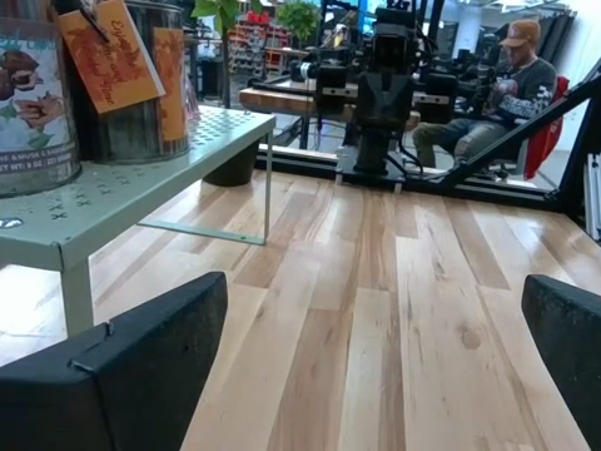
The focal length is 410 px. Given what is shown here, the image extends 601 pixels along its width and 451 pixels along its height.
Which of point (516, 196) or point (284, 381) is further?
point (516, 196)

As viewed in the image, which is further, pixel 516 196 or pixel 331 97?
pixel 516 196

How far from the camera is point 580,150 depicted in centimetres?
65.8

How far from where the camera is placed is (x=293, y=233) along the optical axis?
0.548 meters

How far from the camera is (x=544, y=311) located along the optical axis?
0.302ft

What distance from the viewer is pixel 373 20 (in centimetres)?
55.3

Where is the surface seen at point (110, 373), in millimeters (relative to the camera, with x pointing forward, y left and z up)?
(65, 29, -23)

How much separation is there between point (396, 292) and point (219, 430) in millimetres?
235

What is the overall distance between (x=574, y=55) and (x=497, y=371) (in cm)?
343.9

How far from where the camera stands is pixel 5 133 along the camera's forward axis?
20.0 centimetres

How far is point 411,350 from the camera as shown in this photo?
348mm

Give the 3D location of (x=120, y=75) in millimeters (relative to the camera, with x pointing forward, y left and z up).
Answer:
(243, 102, 86)

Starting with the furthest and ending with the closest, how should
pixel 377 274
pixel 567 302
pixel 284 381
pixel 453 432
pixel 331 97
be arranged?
pixel 331 97, pixel 377 274, pixel 284 381, pixel 453 432, pixel 567 302

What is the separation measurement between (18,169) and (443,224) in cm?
55.4

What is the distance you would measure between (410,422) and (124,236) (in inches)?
14.97

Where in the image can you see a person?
[512, 88]

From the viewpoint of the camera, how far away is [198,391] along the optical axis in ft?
0.312

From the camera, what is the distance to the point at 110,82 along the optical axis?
24.3 centimetres
